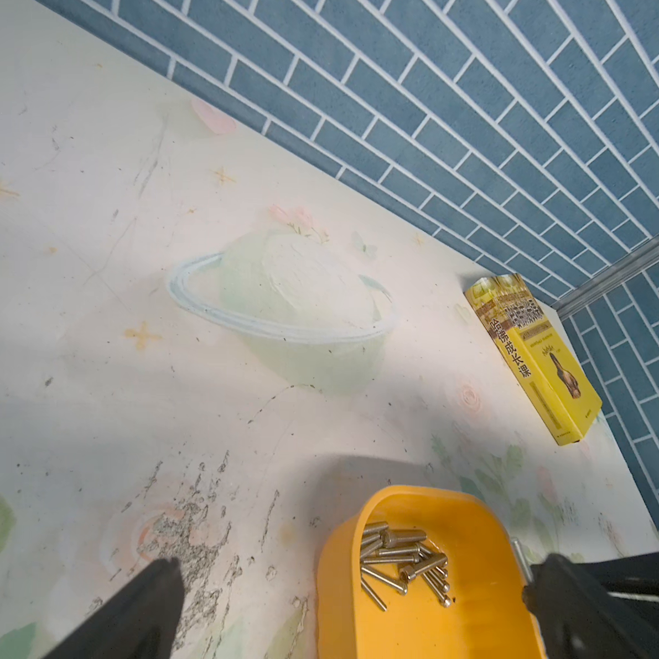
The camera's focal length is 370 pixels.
Query: Tell me which way, left or right, the TCP should go for the yellow tray at <488, 625>.
Result: Right.
Query: What forward distance along the gripper's pointing direction separates the fingertips from the yellow tray at <488, 625>, in cm?
Result: 11.1cm.
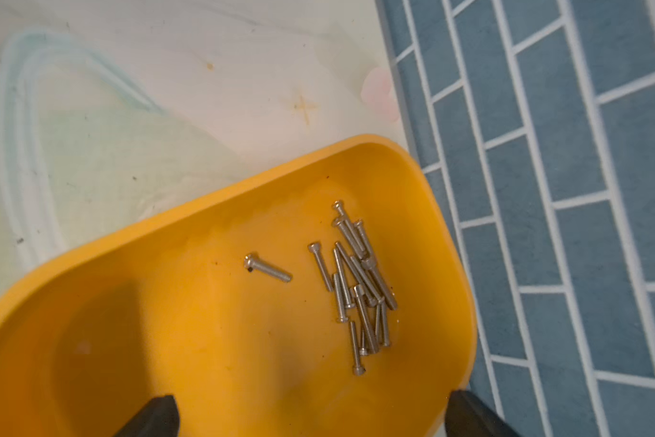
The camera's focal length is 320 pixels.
Query: Tell me which way, left or right, the TCP should go for the yellow tray at <144, 317>.
Result: Left.
Query: What forward distance along the gripper's pointing direction separates the fingertips from the yellow tray at <144, 317>, in cm?
Result: 7.6cm.
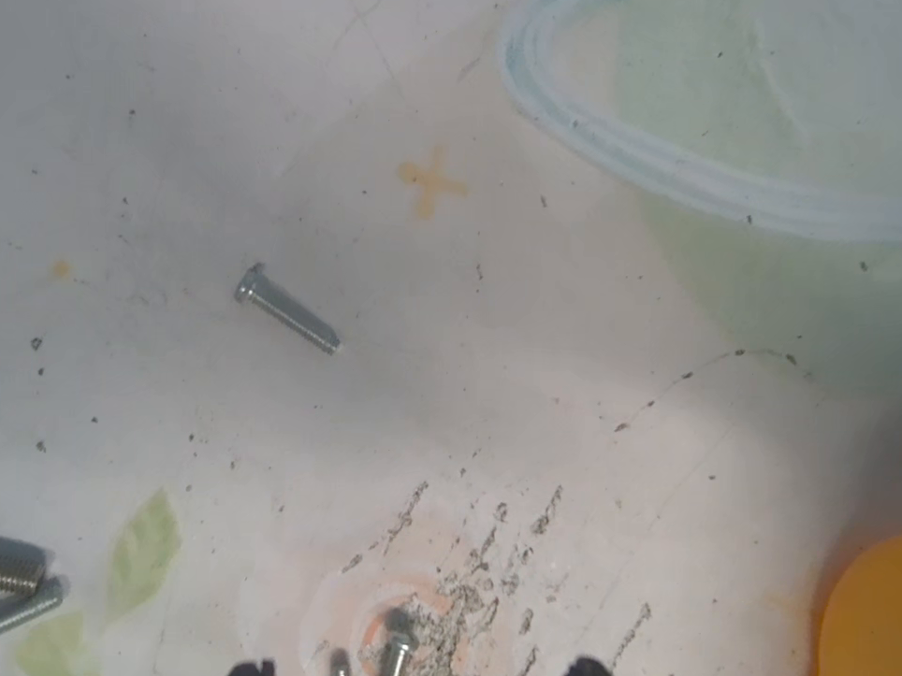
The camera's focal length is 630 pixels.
Query: Tell me which way, left or right, the TCP should go for the screw at <257, 287>.
Result: Left.
Query: What forward distance along the gripper's pointing direction separates the fingertips from the screw at <257, 287>, in cm?
Result: 10.8cm.
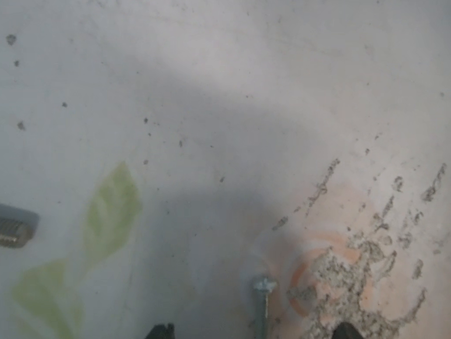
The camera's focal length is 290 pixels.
Query: What forward distance along the gripper's pointing direction separates the fingertips from the screw at <266, 283>, in cm?
Result: 1.2cm.
